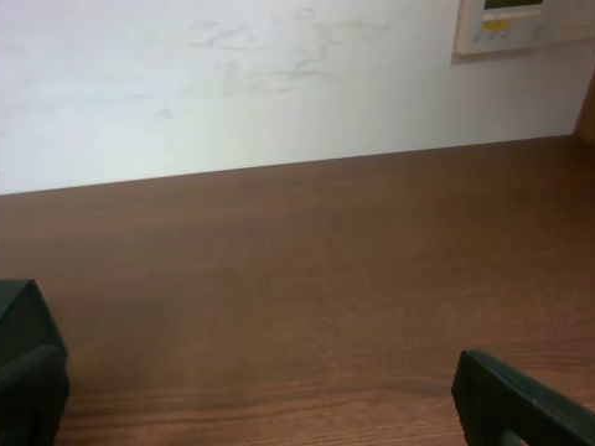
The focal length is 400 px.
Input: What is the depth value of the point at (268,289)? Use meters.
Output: It's roughly 0.38 meters from the lens.
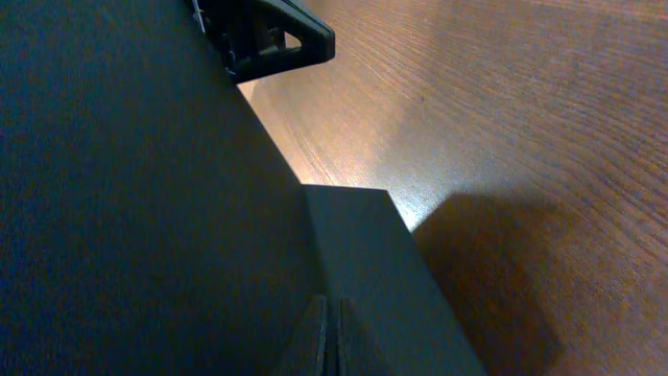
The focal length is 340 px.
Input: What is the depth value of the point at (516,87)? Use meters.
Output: It's roughly 0.25 meters from the lens.
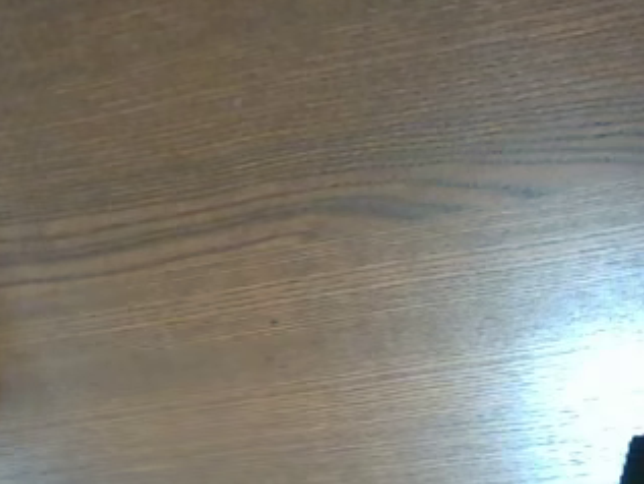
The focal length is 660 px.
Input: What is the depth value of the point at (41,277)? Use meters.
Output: It's roughly 0.29 meters from the lens.
